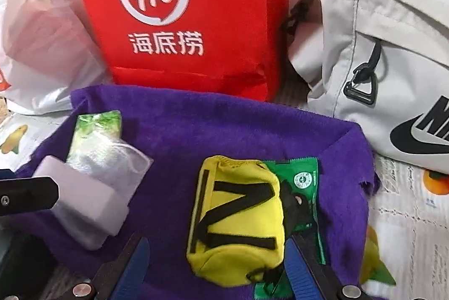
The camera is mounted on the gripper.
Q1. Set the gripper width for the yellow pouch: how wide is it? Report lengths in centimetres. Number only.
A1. 7.1

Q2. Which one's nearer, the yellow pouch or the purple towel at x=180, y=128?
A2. yellow pouch

